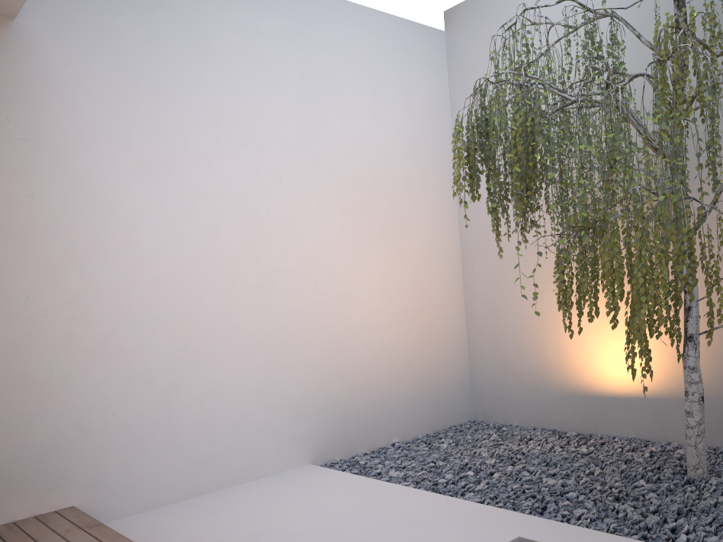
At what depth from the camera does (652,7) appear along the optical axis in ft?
12.5

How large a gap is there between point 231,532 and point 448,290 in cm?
257

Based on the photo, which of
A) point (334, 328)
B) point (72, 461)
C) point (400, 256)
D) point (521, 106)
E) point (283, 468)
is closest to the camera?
point (521, 106)

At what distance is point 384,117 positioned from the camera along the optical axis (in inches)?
198

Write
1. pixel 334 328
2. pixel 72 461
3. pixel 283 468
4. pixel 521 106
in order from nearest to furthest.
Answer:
pixel 521 106
pixel 72 461
pixel 283 468
pixel 334 328

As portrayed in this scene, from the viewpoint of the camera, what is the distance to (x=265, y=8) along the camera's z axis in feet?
15.1

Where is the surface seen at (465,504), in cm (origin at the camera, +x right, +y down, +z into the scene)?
(52, 117, 313)

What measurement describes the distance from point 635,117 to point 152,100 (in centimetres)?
271

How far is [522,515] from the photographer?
9.30ft

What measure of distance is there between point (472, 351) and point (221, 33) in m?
2.84

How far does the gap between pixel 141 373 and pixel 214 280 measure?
66cm

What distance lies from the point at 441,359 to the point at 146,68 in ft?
9.01

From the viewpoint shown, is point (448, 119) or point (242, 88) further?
point (448, 119)

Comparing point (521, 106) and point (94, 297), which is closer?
point (521, 106)

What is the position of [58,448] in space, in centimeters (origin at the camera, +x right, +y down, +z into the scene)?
(-147, 92, 377)

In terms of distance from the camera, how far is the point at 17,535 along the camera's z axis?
338 cm

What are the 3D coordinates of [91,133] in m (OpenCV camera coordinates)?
(-1.37, -0.71, 3.99)

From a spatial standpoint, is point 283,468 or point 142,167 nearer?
point 142,167

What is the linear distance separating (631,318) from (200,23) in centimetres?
323

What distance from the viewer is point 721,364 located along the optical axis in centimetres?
342

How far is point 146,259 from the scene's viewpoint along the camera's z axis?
4.07 meters

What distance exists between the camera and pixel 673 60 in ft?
7.70

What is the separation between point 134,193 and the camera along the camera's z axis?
13.4 ft
